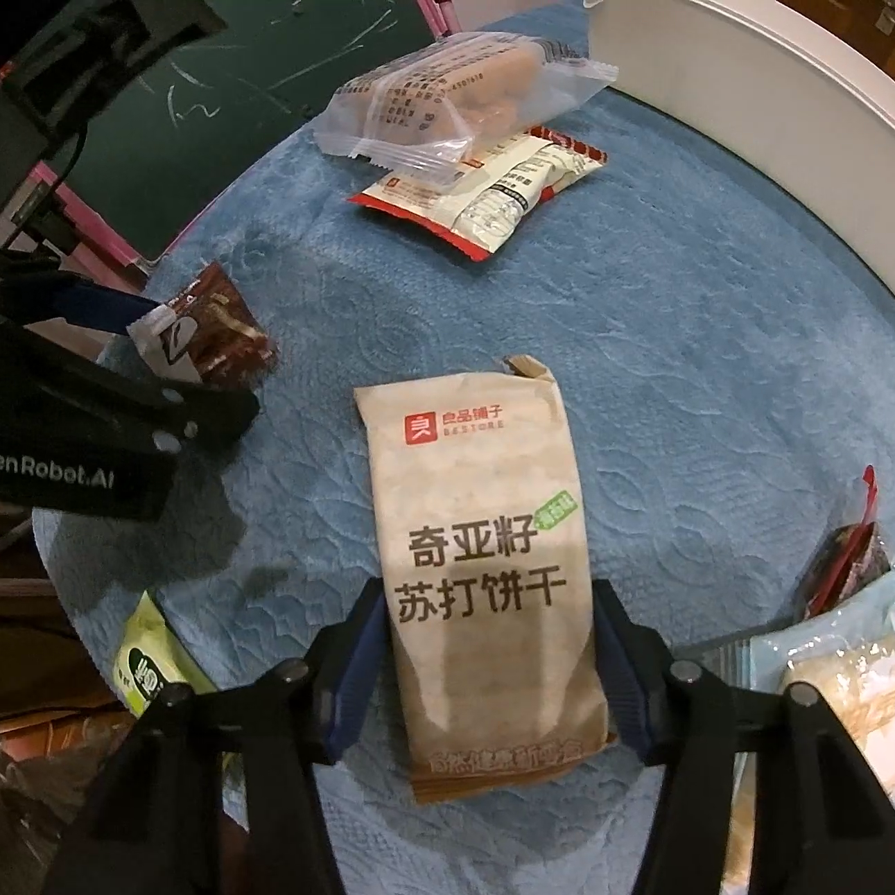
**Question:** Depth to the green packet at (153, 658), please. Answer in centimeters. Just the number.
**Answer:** 10.6

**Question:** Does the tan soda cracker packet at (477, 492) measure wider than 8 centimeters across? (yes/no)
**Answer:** No

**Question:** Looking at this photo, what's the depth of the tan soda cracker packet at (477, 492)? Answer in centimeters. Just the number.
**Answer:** 11.4

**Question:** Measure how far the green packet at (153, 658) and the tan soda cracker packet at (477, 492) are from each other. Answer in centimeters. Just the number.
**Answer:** 13.1

